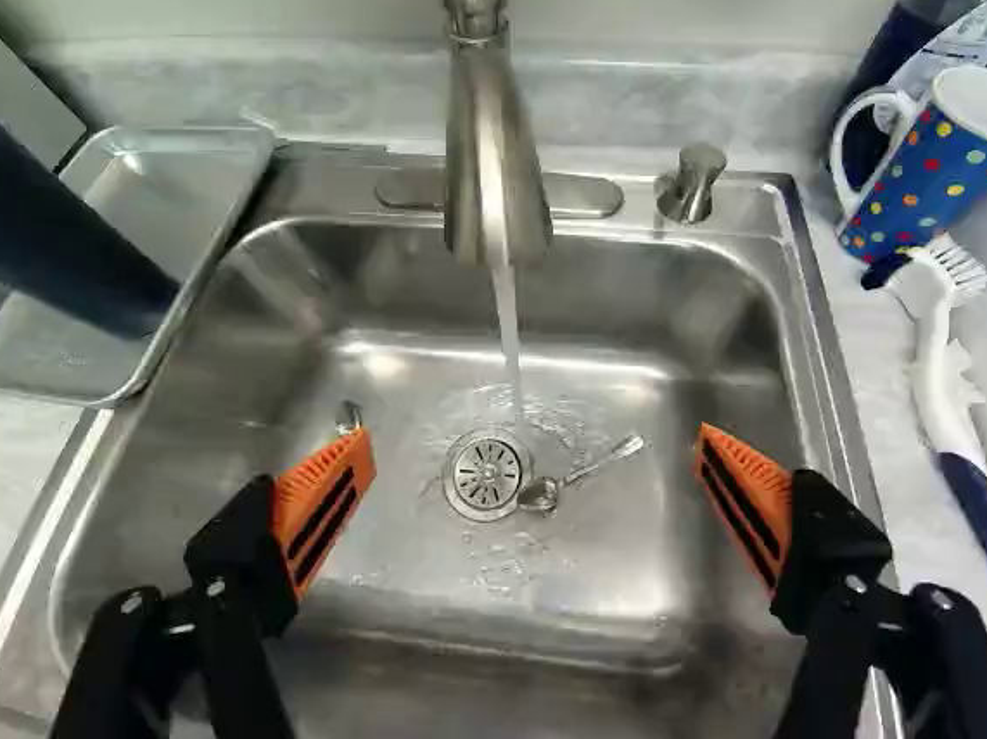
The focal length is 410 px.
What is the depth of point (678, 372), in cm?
52.7
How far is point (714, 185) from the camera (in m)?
0.440
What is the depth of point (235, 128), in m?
0.473
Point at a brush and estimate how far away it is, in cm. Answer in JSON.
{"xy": [958, 411], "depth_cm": 30.9}
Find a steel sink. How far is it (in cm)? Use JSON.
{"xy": [534, 636], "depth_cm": 42.1}
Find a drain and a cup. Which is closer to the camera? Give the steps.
Drain: pixel (484, 475), depth ≈ 51.5 cm
Cup: pixel (57, 240), depth ≈ 28.2 cm
Depths: 28.2 < 51.5
Closer to the camera: cup
